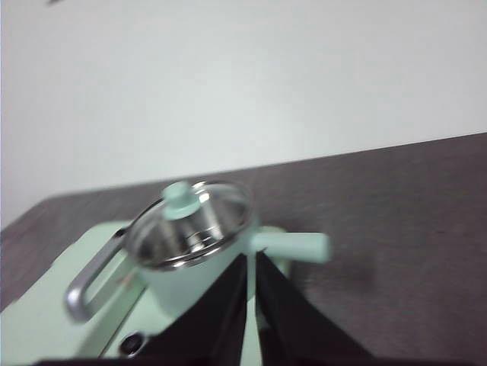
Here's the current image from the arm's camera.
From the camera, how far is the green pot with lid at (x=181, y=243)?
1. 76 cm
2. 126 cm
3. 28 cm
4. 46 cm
4
